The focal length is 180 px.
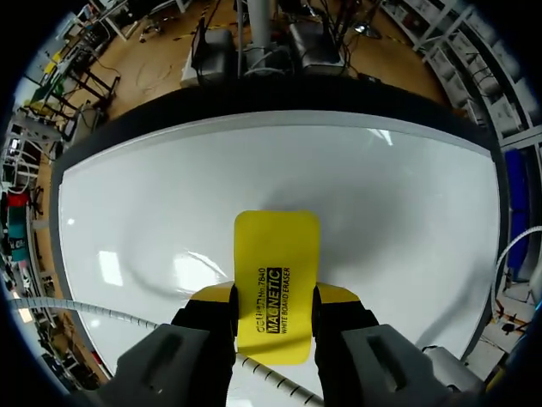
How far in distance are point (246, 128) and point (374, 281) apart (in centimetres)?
18.5

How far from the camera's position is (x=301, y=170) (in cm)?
14.8

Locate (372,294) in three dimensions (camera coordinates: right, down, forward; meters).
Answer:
(0.097, 0.087, 0.139)

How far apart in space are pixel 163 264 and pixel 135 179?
9.5 centimetres

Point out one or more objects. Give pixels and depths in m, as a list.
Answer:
- yellow eraser (277, 246): 0.091 m

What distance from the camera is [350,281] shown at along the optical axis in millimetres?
141

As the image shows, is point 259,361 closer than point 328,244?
Yes

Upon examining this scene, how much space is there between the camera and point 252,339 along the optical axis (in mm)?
83

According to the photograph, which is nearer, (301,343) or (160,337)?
(160,337)

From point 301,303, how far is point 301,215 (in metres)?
0.048

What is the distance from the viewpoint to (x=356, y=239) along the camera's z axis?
143mm

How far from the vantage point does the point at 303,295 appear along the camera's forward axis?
86mm

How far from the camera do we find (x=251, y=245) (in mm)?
91

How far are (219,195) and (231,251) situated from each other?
48mm

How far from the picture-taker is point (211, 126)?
153 mm

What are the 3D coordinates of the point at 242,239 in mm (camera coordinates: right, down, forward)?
(-15, 19, 92)

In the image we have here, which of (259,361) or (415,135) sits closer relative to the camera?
(259,361)

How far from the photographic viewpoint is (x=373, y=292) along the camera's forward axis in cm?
13.9
